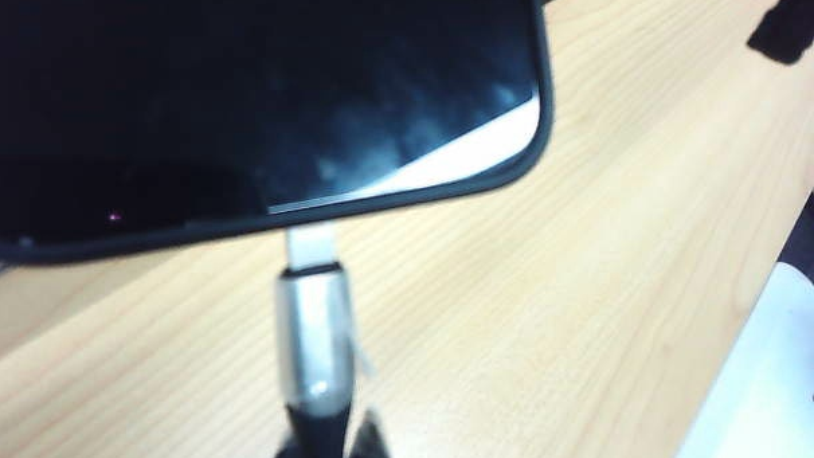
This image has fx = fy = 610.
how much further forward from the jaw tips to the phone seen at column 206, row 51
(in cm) About 0.8 cm.
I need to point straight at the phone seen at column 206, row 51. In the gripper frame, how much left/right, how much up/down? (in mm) You'd move 14 mm to the left and 58 mm up.
